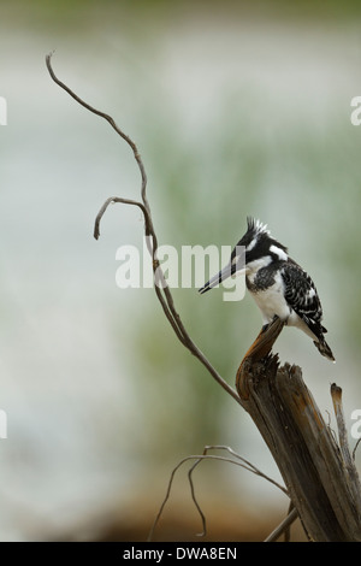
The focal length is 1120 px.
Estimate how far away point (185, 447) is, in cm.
211.1
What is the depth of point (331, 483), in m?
1.172
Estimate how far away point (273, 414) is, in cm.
117.9
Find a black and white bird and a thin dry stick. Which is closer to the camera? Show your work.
Black and white bird: at (276, 283), depth ≈ 141.2 cm
Thin dry stick: at (152, 234), depth ≈ 114.3 cm
Depths: 114.3 < 141.2
Closer to the camera: thin dry stick
